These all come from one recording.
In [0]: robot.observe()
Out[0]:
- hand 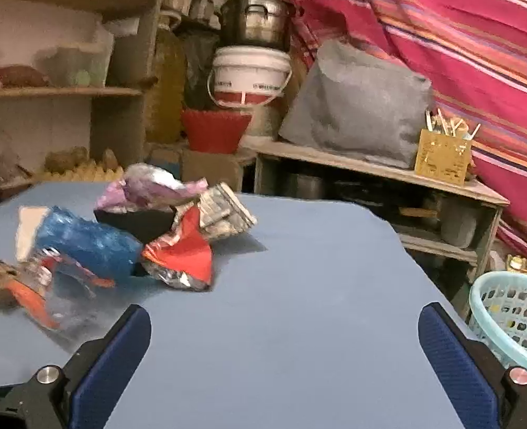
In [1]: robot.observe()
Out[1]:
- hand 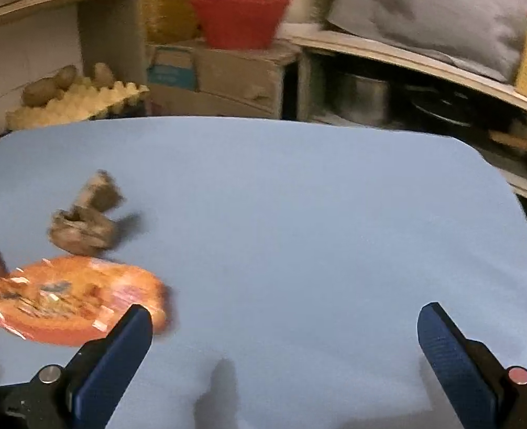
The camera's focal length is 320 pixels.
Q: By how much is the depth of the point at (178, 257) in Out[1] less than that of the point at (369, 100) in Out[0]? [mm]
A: 686 mm.
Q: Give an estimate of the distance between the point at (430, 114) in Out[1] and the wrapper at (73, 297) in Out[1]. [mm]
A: 731 mm.
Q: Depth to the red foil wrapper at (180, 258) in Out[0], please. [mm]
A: 322 mm.
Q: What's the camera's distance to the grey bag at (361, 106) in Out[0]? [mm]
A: 920 mm.
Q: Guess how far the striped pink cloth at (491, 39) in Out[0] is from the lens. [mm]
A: 895 mm.
